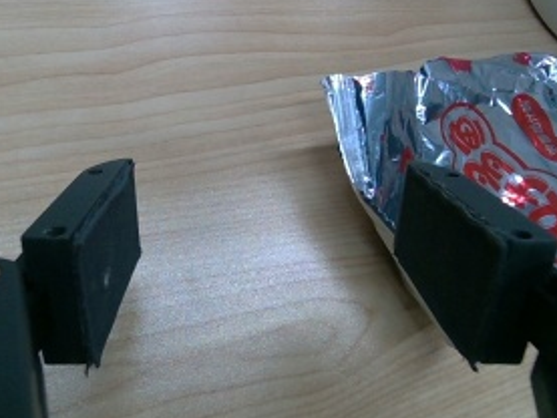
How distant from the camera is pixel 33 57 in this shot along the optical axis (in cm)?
15.5

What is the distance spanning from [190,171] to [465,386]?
0.109 m

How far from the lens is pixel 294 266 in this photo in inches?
5.53

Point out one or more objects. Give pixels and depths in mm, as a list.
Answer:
- packet [539,145]: 182 mm

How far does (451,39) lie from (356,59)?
6.3cm

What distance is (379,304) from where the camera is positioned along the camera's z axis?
14.2cm

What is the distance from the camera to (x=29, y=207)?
0.414 ft

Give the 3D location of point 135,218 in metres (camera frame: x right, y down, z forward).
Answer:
(-0.034, 0.002, 0.102)

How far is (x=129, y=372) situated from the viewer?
0.112 metres

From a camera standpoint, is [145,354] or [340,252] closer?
[145,354]

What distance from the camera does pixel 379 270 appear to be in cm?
14.8

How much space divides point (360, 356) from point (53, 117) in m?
0.127

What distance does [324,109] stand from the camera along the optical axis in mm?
180

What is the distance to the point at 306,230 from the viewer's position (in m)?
0.149

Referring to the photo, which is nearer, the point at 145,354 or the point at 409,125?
the point at 145,354

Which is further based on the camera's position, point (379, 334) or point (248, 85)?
point (248, 85)

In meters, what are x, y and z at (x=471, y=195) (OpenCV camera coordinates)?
(0.038, -0.003, 0.091)

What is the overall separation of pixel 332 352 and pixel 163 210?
0.067 metres
